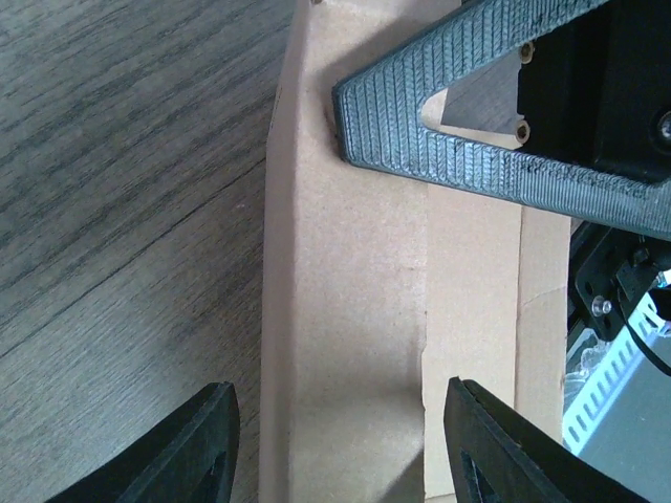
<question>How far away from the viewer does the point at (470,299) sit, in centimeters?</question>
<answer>23 centimeters</answer>
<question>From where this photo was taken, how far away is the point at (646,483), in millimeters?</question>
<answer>350 millimeters</answer>
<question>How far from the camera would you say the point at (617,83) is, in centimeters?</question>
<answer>8 centimeters</answer>
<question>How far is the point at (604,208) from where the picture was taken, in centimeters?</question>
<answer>8 centimeters</answer>
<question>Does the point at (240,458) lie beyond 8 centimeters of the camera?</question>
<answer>yes</answer>
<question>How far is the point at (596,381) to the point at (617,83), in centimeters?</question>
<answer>30 centimeters</answer>
